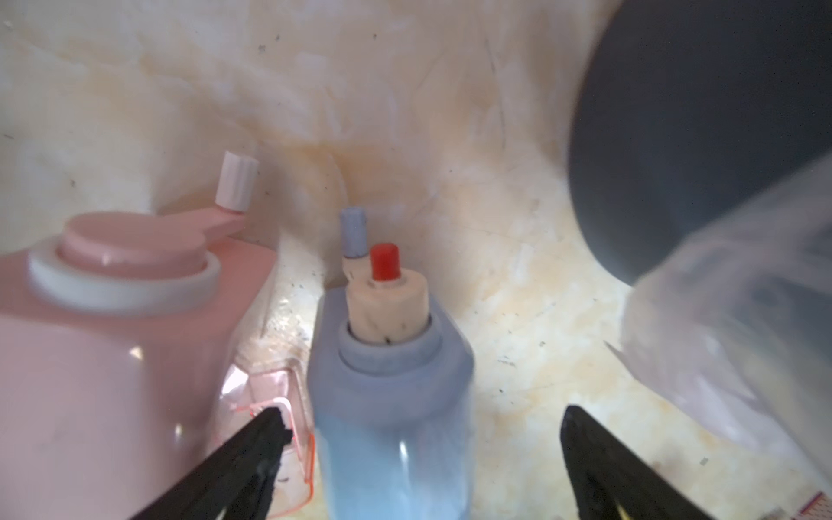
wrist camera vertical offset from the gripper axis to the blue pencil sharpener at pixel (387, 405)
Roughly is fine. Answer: Up 2 cm.
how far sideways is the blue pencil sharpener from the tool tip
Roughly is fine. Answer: Left 1 cm.
